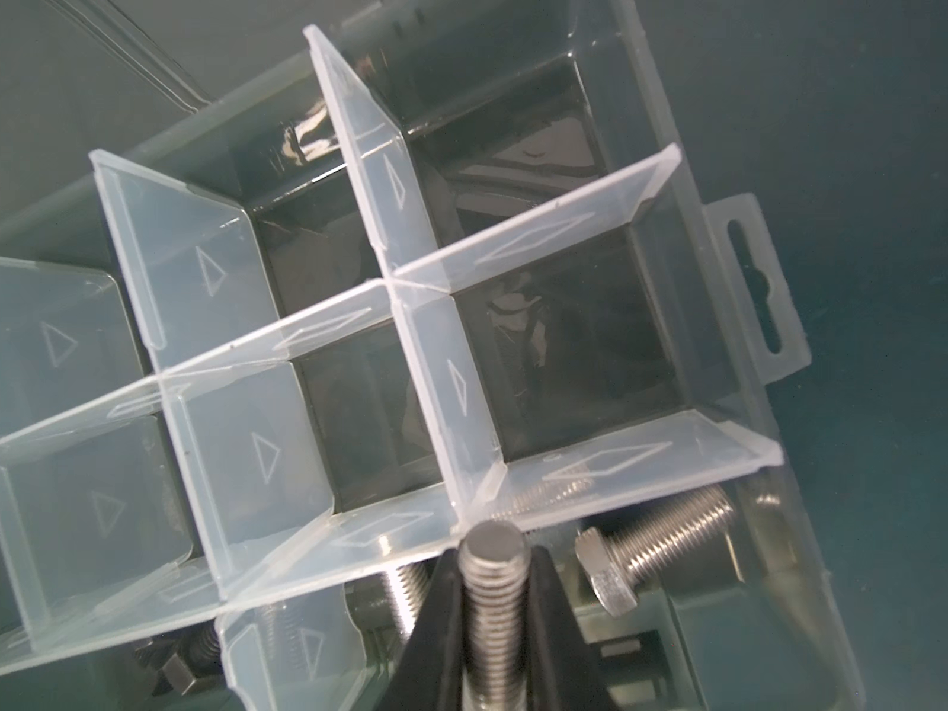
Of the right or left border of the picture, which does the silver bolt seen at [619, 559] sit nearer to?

Right.

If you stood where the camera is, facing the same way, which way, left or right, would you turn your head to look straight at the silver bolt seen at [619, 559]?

Right.

